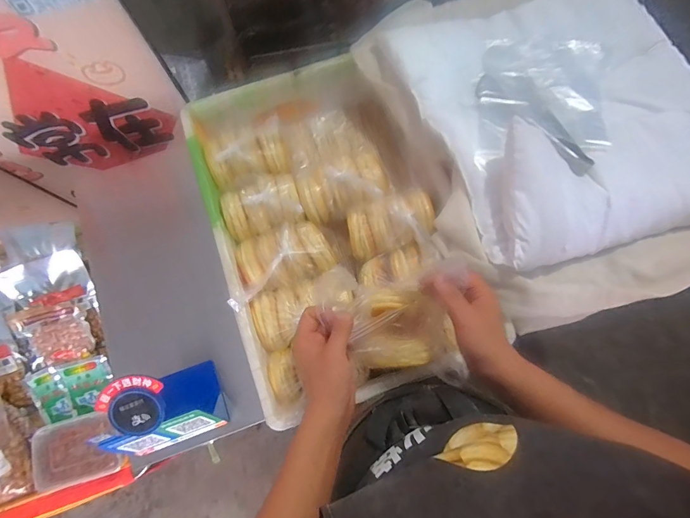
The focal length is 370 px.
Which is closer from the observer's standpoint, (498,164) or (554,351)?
(498,164)

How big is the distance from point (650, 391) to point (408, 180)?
144.6 cm

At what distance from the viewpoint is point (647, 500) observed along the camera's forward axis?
0.782 feet

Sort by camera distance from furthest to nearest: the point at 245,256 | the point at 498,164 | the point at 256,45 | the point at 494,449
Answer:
1. the point at 256,45
2. the point at 245,256
3. the point at 498,164
4. the point at 494,449

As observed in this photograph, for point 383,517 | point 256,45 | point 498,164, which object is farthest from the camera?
point 256,45

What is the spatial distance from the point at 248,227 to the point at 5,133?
641 mm

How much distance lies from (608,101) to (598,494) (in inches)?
24.68

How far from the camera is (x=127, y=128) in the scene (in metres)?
0.90

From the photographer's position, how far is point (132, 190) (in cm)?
105.3

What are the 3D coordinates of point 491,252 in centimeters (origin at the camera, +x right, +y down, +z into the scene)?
(21.8, -1.0, 54.5)

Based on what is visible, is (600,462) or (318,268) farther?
(318,268)

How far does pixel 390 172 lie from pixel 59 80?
0.68m

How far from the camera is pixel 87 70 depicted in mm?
715

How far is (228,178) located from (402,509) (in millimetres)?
601

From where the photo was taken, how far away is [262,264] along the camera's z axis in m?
0.63

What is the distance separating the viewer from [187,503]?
1337 millimetres

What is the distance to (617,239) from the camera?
568 mm

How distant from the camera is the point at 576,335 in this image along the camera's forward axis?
144.1 cm

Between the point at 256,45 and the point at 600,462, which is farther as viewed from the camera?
the point at 256,45

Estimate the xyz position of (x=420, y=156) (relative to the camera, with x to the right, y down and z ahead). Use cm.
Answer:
(14.1, -19.1, 68.3)

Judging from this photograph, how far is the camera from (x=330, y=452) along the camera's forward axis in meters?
0.39

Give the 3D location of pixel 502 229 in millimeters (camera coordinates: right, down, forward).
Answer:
(231, -43, 538)

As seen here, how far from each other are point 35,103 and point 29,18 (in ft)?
0.73
